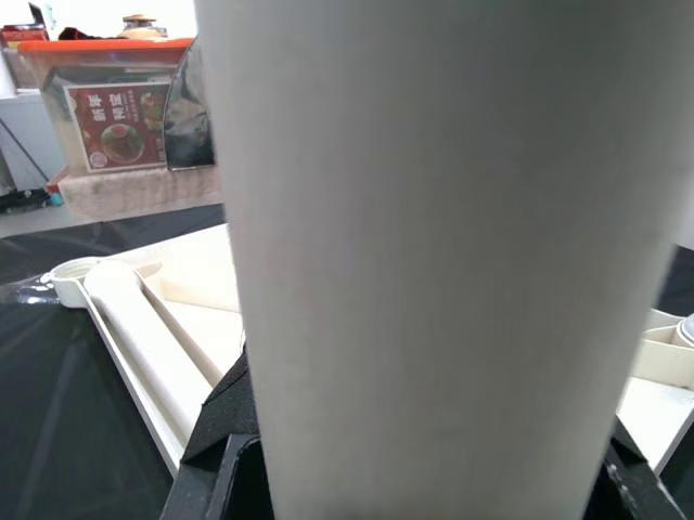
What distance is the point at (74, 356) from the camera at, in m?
Close to 0.389 m.
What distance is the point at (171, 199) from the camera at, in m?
Close to 1.107 m.
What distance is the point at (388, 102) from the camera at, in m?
Close to 0.052 m.
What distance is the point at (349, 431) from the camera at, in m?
Close to 0.059 m.
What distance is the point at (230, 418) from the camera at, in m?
Close to 0.073 m.
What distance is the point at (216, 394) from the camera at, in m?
Close to 0.084 m.
